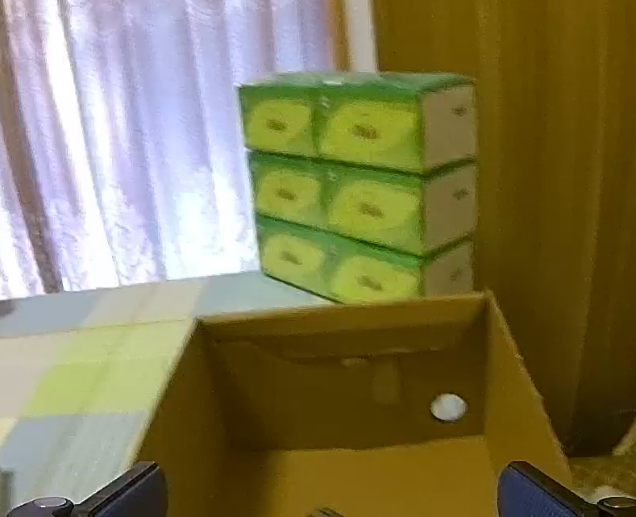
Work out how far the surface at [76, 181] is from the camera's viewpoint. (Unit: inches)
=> around 62.6 in
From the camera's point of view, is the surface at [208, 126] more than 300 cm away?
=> no
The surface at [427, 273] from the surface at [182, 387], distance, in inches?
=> around 11.6 in
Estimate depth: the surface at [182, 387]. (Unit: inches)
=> around 15.0 in
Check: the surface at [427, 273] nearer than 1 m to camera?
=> yes
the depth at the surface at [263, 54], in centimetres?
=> around 149.0 cm
